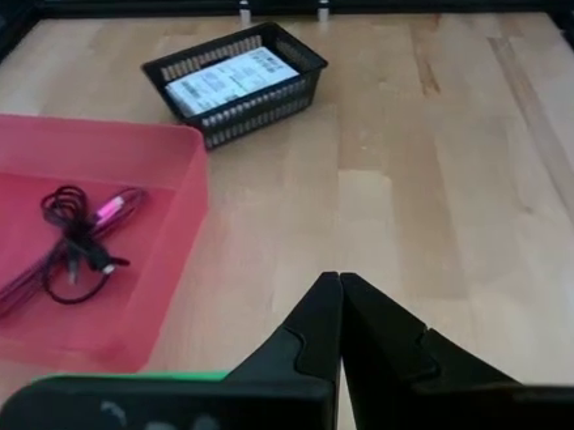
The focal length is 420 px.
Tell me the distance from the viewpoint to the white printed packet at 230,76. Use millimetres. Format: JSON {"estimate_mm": 432}
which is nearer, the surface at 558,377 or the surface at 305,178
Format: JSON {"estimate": "surface at 558,377"}
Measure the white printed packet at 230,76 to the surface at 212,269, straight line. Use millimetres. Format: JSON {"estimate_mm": 211}
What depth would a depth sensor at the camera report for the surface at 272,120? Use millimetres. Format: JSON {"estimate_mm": 430}
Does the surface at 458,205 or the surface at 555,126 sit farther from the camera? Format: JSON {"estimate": "surface at 555,126"}
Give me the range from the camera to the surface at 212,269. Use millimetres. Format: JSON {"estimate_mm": 328}
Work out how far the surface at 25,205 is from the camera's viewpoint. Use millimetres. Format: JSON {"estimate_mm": 376}
